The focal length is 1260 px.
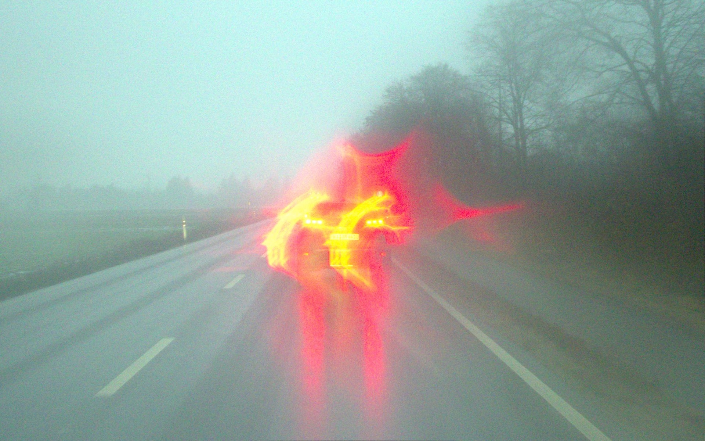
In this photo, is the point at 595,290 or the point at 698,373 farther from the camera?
the point at 595,290

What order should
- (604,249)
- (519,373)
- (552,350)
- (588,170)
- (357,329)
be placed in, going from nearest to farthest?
(519,373), (552,350), (357,329), (604,249), (588,170)

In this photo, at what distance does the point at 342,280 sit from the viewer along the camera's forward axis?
22.0 meters

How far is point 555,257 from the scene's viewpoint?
35.9 meters

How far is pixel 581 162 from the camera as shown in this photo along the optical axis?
112ft

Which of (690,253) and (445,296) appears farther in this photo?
(690,253)

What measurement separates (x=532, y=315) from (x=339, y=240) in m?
4.81

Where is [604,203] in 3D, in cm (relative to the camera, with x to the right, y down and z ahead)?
(597, -30, 2950)

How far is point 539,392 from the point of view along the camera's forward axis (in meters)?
10.5

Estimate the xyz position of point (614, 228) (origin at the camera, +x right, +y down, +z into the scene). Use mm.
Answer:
(6167, 285, 29392)

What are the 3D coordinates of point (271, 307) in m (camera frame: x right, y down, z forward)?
(-1.37, 1.59, 22.02)

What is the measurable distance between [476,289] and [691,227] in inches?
162

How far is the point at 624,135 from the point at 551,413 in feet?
60.5

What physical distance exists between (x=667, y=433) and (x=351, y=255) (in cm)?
1340

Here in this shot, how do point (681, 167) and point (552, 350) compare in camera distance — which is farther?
point (681, 167)

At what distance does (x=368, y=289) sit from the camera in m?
22.3

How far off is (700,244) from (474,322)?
813cm

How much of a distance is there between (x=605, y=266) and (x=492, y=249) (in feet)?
48.0

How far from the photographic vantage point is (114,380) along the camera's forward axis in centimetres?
1052

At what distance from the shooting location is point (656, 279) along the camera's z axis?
2610 centimetres

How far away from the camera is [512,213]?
47.5 meters

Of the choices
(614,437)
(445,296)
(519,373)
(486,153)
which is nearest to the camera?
(614,437)

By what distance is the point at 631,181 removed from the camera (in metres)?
27.2
